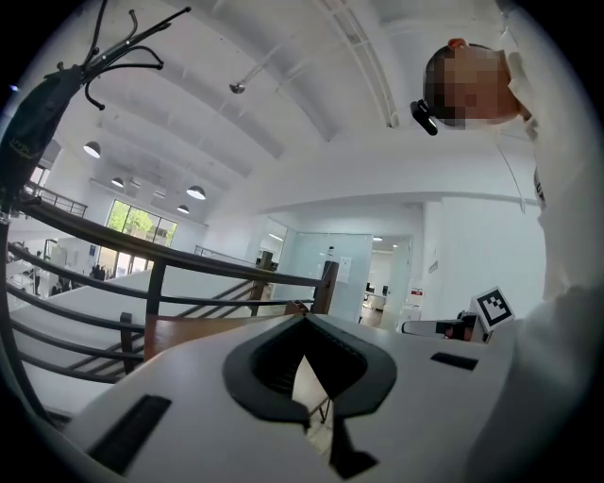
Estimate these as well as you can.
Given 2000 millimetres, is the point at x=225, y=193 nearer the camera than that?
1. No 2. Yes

1

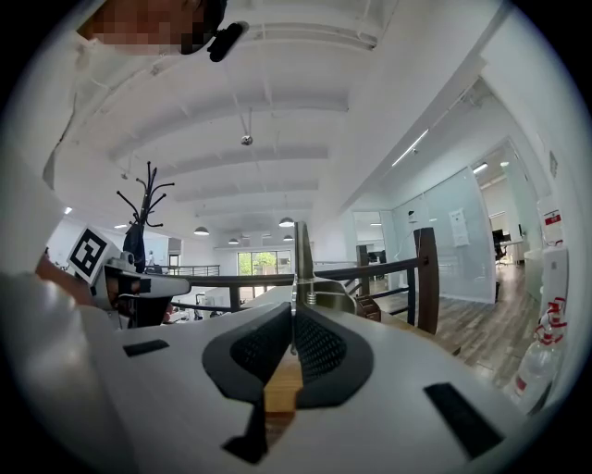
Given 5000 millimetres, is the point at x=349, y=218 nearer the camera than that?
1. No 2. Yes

2

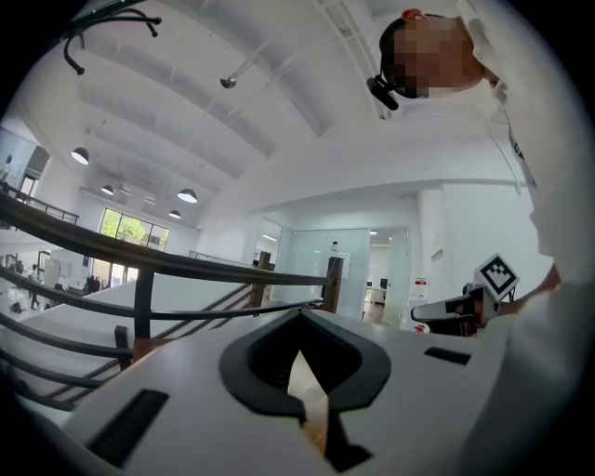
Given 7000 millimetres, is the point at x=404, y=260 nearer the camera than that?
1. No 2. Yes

2

